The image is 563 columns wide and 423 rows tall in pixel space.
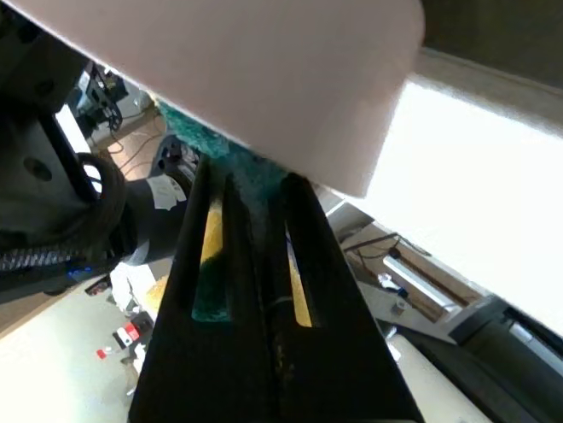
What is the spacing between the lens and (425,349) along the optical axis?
17.65 inches

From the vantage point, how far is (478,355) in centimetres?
48.1

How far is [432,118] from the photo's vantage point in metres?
0.224

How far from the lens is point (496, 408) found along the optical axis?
428mm

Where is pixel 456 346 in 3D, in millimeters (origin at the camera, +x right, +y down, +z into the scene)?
(135, 106, 465)

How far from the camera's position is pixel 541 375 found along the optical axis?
50.0 cm

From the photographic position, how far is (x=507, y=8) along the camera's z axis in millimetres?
242

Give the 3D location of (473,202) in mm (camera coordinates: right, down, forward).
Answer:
(75, -4, 234)

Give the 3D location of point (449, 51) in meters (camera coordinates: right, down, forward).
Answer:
(0.066, -0.064, 0.230)

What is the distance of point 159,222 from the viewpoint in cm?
50.5

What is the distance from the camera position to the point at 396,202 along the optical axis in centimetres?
28.0

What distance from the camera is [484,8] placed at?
0.246 meters
